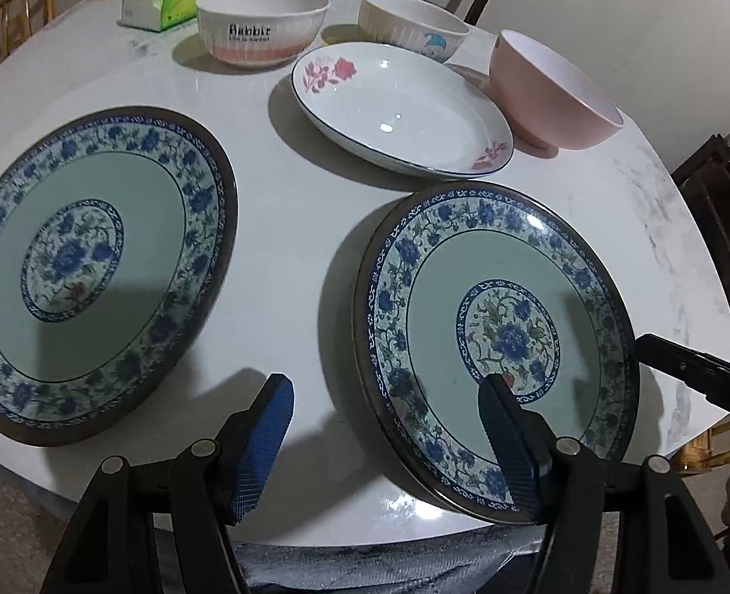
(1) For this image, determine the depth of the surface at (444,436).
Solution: about 13.7 cm
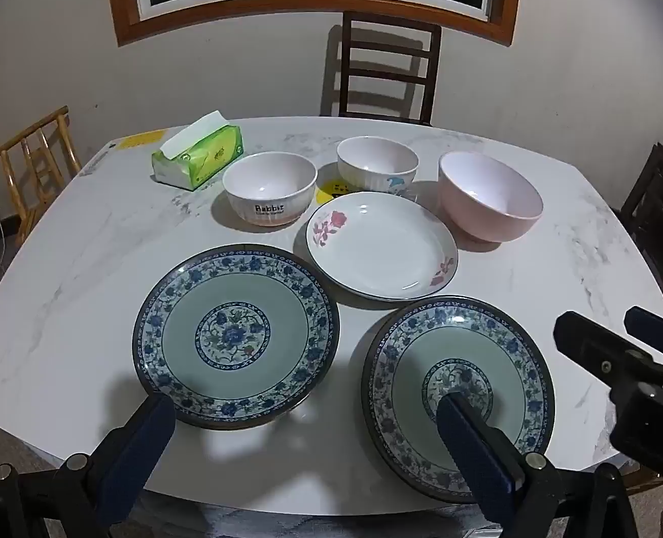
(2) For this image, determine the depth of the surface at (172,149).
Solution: about 40.4 cm
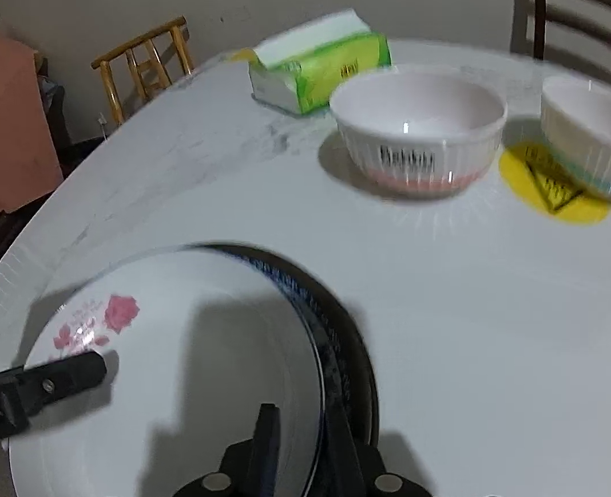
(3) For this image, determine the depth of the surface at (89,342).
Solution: about 17.2 cm
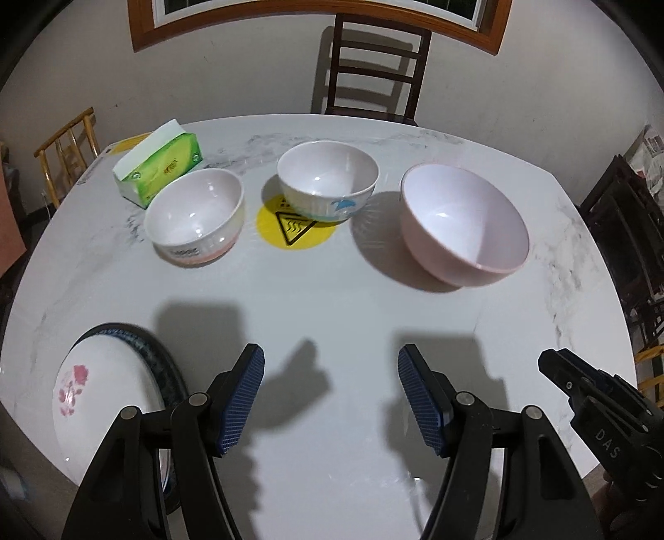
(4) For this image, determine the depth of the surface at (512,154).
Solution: about 103.1 cm
